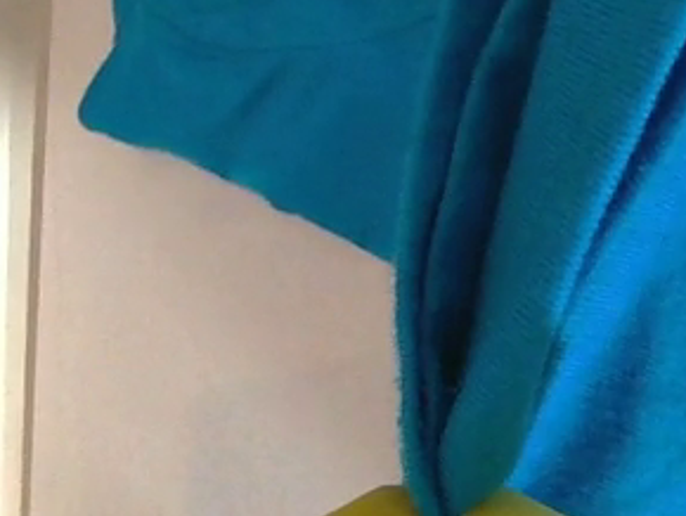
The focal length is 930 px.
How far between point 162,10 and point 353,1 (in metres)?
0.111

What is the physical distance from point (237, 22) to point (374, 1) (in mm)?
73

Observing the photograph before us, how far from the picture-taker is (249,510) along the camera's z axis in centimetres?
40.5

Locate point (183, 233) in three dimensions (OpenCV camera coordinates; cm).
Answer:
(-7.0, -1.2, 42.3)

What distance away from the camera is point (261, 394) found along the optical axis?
1.281 ft

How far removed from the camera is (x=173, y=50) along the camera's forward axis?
1.250 ft

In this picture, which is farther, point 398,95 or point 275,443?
point 275,443

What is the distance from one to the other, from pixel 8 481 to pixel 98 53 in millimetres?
277

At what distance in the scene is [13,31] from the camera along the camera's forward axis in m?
0.513

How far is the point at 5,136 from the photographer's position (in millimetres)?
527

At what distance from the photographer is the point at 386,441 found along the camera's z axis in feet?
1.102

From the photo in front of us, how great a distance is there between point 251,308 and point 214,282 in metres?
0.028

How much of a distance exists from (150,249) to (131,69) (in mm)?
89

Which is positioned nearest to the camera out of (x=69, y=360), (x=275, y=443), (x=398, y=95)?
(x=398, y=95)

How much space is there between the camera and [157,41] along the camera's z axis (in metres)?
0.388

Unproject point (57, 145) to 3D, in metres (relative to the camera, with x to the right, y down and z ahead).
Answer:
(-0.151, -0.061, 0.509)

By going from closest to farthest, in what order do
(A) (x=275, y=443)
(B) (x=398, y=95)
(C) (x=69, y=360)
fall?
(B) (x=398, y=95) < (A) (x=275, y=443) < (C) (x=69, y=360)

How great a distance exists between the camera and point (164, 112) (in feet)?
1.275

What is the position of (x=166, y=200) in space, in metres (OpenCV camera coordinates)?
(-0.079, -0.027, 0.431)

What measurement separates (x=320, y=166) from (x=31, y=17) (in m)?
0.263

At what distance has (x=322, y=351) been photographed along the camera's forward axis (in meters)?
0.357

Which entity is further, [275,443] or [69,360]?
[69,360]
